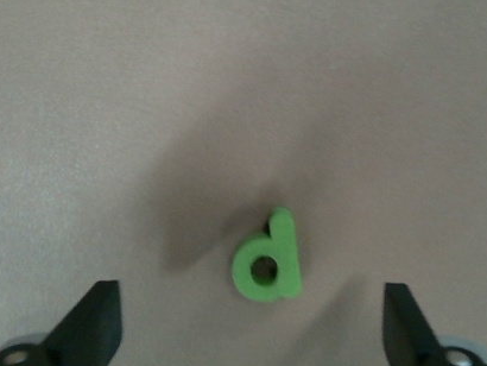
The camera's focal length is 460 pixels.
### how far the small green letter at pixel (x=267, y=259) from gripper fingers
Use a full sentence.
From the fingertips, the distance to the small green letter at pixel (x=267, y=259) comes to 1.9 centimetres.

